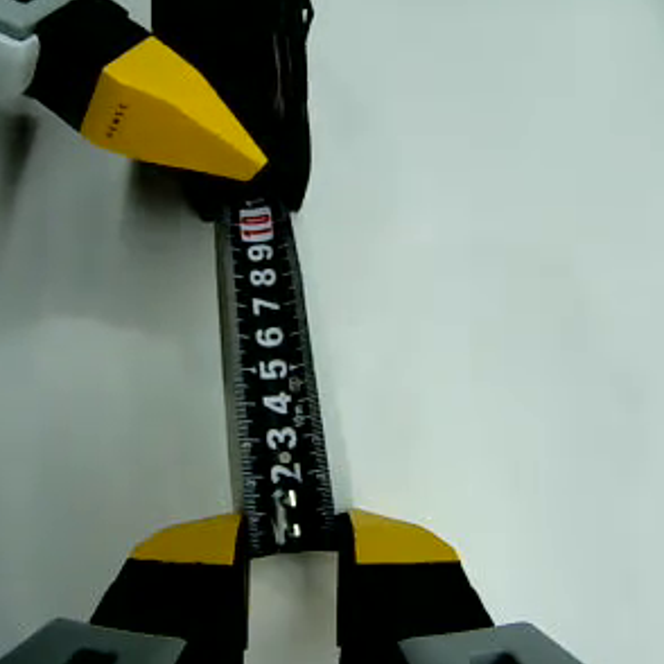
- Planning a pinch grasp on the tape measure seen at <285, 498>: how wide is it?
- 23mm.
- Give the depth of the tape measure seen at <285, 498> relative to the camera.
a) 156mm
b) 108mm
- b
